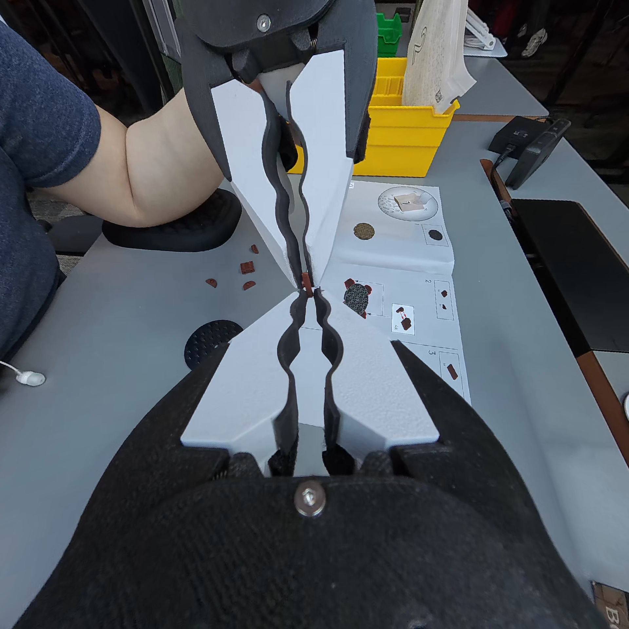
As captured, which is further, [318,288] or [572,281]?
[572,281]

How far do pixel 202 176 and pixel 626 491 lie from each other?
0.467m

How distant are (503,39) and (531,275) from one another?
15.968 feet

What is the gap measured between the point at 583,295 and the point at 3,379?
62.1 centimetres

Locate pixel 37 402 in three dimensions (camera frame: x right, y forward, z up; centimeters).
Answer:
(-25.9, 24.7, -8.3)

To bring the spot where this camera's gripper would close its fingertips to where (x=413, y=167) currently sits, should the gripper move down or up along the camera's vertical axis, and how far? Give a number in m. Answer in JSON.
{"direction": "up", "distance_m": 0.223}

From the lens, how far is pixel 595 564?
17.9cm

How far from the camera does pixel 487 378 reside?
25.2 centimetres

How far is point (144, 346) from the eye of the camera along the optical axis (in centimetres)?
27.7

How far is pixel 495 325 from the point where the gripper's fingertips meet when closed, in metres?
0.237

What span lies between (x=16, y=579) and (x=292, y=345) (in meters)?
0.269

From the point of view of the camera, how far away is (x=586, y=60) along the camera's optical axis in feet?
9.421

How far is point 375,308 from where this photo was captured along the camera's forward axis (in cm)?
29.8

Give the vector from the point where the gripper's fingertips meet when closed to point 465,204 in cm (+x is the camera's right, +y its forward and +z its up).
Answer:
(22.9, 24.5, 15.2)

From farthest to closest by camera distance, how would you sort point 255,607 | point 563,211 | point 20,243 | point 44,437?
point 563,211 > point 20,243 > point 44,437 > point 255,607

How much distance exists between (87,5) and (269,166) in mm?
1306

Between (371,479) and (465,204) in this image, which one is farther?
(465,204)

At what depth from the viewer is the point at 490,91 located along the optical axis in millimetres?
632

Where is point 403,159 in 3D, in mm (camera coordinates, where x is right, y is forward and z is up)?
(139, 413, 243)

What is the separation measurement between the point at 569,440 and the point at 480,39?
1.109 meters

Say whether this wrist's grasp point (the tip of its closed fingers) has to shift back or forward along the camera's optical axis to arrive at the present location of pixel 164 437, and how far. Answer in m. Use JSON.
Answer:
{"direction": "back", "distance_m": 0.088}

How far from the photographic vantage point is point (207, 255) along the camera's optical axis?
13.76 inches

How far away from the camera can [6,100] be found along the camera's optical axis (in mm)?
210

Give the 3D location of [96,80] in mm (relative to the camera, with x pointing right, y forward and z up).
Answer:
(-1859, 2250, 1998)

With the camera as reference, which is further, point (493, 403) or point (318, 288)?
point (493, 403)

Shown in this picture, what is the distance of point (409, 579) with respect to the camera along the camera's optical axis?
4.1 centimetres

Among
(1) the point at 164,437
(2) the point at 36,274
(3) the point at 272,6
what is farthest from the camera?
(2) the point at 36,274
